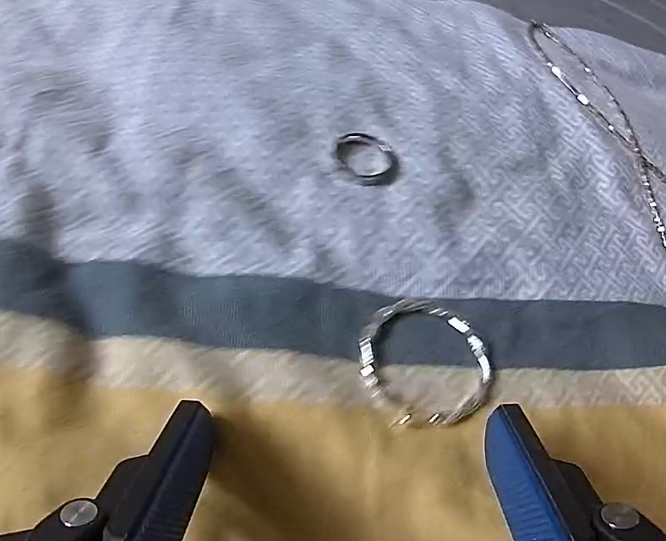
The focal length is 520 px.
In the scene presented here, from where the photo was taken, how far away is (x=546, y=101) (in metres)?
0.213

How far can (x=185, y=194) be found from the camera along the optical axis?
0.517 feet

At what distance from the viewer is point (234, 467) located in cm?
12.0

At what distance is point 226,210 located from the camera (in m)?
0.158

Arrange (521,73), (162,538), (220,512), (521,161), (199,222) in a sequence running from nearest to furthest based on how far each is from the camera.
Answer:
1. (162,538)
2. (220,512)
3. (199,222)
4. (521,161)
5. (521,73)

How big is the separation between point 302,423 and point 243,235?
0.059 meters

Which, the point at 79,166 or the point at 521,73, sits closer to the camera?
the point at 79,166

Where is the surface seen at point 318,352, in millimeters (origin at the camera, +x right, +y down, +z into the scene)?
(-4, 22, 141)

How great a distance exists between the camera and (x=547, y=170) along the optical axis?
191 mm

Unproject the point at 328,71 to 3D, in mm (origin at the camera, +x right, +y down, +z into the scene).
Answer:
(-2, -80, 198)

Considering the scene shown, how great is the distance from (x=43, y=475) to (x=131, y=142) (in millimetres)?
110

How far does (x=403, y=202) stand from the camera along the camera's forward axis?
17.0 cm

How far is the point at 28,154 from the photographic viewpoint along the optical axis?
0.500 feet

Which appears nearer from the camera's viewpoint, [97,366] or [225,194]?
[97,366]

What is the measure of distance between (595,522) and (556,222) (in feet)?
0.422

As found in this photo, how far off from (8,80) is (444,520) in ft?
0.708

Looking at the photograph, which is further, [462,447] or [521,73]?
[521,73]

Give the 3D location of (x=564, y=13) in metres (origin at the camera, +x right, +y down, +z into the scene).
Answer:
(0.140, -0.157, 0.268)

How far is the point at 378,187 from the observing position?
171 mm

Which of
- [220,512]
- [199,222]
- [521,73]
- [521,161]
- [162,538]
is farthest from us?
[521,73]

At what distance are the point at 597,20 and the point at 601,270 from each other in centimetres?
20.4

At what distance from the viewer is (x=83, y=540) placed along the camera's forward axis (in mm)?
69

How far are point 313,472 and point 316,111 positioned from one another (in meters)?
0.125
